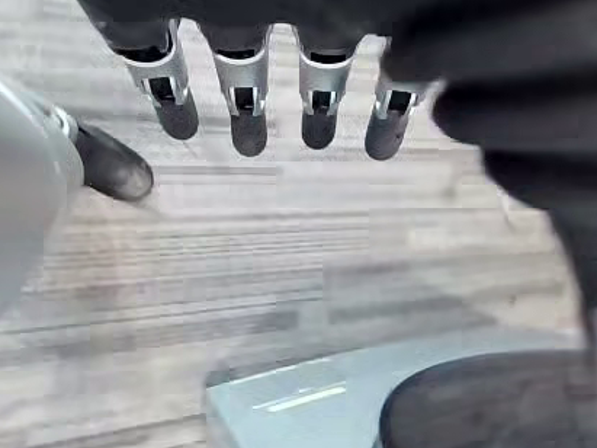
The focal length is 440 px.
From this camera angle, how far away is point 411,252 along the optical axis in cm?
77.2

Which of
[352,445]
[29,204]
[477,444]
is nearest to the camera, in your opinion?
[29,204]

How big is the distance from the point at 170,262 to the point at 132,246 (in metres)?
0.053

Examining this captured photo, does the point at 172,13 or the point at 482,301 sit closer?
the point at 172,13

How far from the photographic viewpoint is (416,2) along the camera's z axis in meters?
0.067

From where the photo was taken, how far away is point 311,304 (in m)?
0.702

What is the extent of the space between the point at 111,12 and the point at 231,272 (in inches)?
22.66

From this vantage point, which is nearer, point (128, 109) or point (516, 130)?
point (516, 130)

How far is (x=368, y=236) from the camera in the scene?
73.8 centimetres

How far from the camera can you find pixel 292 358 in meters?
0.689

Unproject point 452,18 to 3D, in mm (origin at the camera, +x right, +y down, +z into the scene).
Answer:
(26, -34, 70)

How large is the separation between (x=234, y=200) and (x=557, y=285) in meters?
0.717

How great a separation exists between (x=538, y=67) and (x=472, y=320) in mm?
840

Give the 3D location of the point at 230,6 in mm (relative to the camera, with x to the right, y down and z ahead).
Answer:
(-14, -45, 91)

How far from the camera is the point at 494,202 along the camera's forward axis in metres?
0.846

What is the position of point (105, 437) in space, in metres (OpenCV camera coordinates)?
(-0.244, 0.269, 0.601)

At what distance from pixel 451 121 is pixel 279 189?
59.7cm

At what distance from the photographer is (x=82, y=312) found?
59.0cm

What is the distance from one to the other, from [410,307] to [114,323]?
0.466 metres

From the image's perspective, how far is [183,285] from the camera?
0.634 meters

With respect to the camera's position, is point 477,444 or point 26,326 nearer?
point 477,444

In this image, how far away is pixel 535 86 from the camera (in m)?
0.070

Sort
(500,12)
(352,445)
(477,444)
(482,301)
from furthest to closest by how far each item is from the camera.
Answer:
(482,301) > (352,445) > (477,444) > (500,12)
